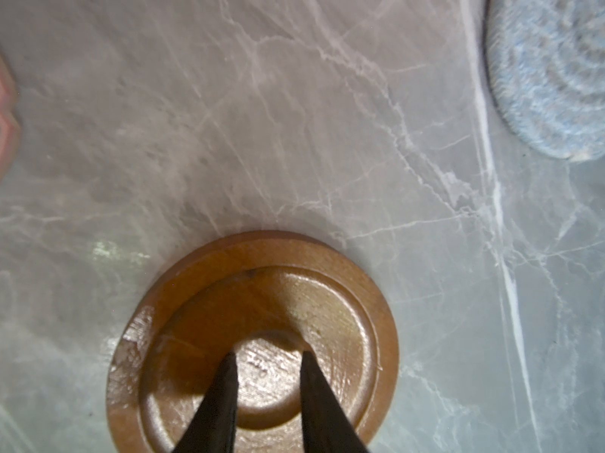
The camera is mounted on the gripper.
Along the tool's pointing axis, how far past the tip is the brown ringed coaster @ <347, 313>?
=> 0.010 metres
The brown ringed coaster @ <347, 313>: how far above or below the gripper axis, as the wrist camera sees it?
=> 0.015 metres up
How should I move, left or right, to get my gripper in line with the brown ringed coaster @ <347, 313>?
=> Right
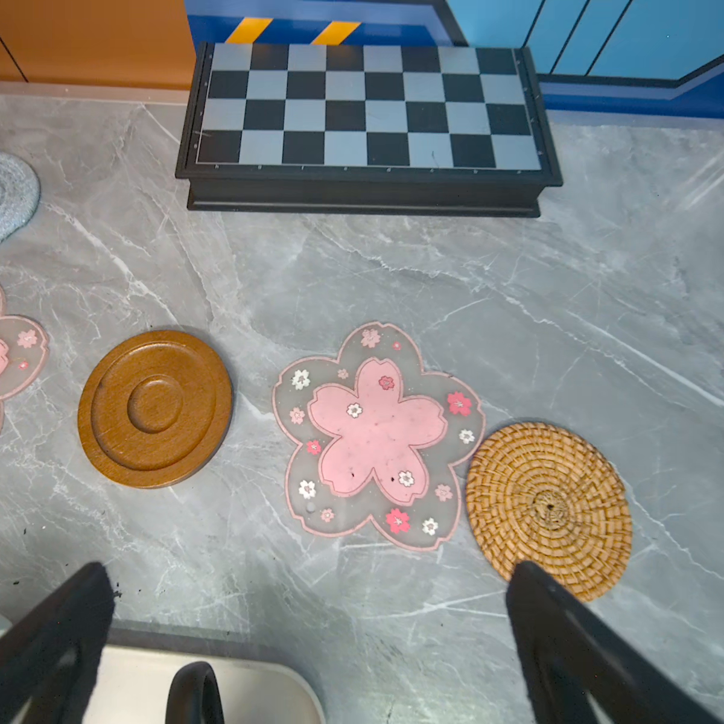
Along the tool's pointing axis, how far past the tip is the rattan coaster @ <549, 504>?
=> 0.137 metres
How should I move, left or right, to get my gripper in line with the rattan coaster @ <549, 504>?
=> Right
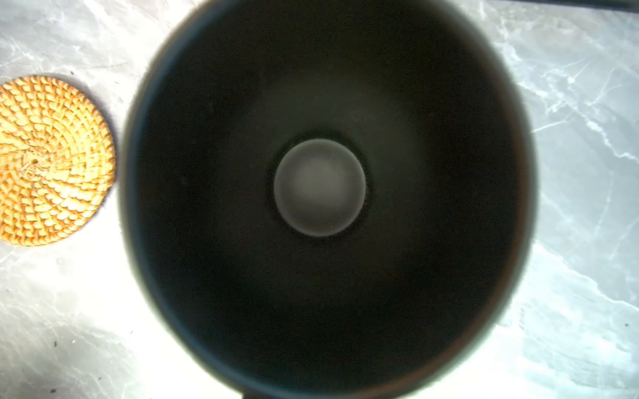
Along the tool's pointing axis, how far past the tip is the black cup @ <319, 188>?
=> 0.067 metres
